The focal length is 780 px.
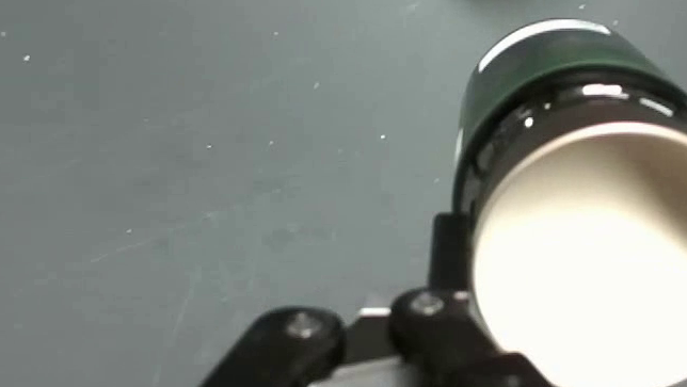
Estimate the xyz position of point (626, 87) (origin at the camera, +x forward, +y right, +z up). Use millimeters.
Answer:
(160, 60, 23)

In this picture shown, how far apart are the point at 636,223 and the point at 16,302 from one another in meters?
0.384

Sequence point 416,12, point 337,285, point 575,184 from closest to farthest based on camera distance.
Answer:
point 575,184
point 416,12
point 337,285

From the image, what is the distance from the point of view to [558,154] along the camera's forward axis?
0.141m

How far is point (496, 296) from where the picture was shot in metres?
0.148

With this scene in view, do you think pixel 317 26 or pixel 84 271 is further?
pixel 84 271

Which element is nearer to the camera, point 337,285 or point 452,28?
point 452,28

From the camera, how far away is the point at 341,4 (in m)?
0.349

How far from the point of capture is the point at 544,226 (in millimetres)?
145

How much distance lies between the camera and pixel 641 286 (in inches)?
5.77

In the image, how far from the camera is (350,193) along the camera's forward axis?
1.315 feet

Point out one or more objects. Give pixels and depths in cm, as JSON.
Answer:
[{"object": "cap", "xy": [612, 287], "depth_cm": 14.7}]

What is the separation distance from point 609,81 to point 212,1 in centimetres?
22.9

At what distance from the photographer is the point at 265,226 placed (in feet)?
1.361

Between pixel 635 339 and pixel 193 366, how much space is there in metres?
0.356

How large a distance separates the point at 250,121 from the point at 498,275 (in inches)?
9.93

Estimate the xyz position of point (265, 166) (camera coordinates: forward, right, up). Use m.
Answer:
(0.396, -0.037, 0.013)

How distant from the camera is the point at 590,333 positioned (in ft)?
0.493
